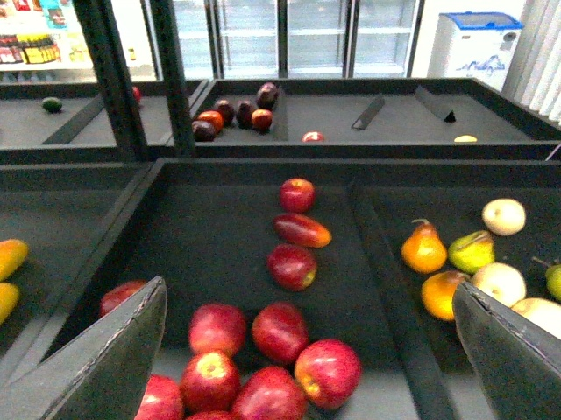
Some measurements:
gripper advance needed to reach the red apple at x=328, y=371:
8.0 in.
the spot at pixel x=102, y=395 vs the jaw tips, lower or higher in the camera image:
Lower.
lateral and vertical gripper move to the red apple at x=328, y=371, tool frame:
Right 2.0 in and down 12.6 in.
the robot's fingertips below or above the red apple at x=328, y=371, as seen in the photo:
Above.
